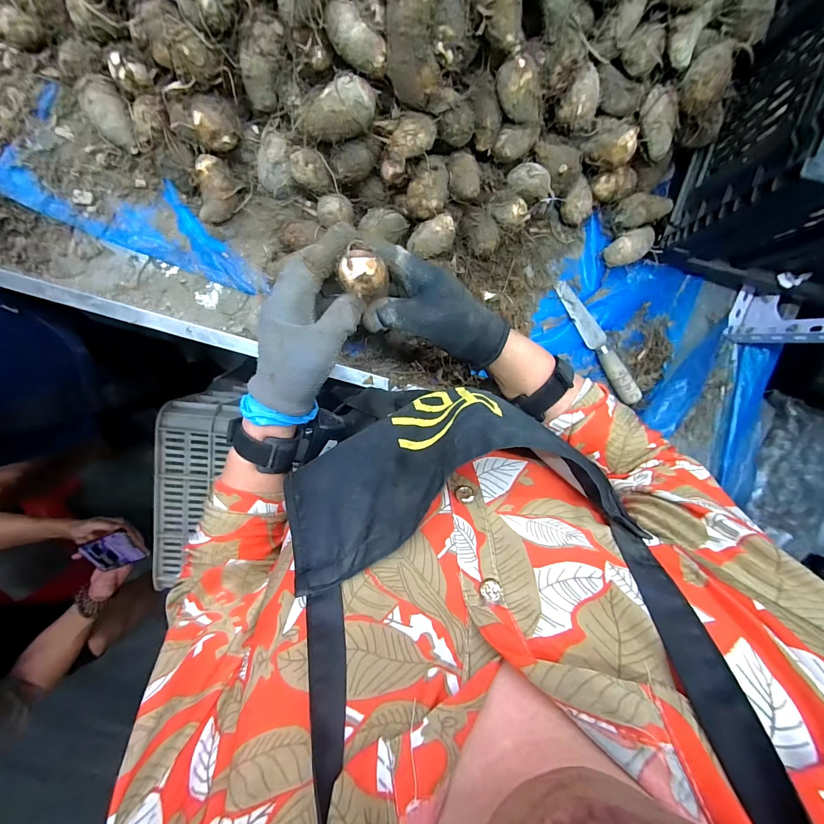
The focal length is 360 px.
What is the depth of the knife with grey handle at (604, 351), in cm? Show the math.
Edge pixels: (559, 281), (636, 404)
Actual span: about 20.1 cm
Span in pixels = sqrt((636 - 559)^2 + (404 - 281)^2) = 145 px
Distance = focal length * actual span / span in pixels = 360 * 20.1 / 145 = 49.9 cm
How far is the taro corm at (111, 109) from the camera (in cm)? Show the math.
Edge pixels: (86, 76), (133, 153)
Actual span: about 9.7 cm
Span in pixels = sqrt((133 - 86)^2 + (153 - 76)^2) = 90 px
Distance = focal length * actual span / span in pixels = 360 * 9.7 / 90 = 38.8 cm
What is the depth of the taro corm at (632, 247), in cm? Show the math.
Edge pixels: (602, 256), (655, 238)
Actual span: about 7.5 cm
Span in pixels = sqrt((655 - 602)^2 + (256 - 238)^2) = 56 px
Distance = focal length * actual span / span in pixels = 360 * 7.5 / 56 = 48.2 cm
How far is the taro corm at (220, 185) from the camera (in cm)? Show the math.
Edge pixels: (212, 155), (217, 225)
Actual span: about 8.0 cm
Span in pixels = sqrt((217 - 212)^2 + (225 - 155)^2) = 70 px
Distance = focal length * actual span / span in pixels = 360 * 8.0 / 70 = 41.1 cm
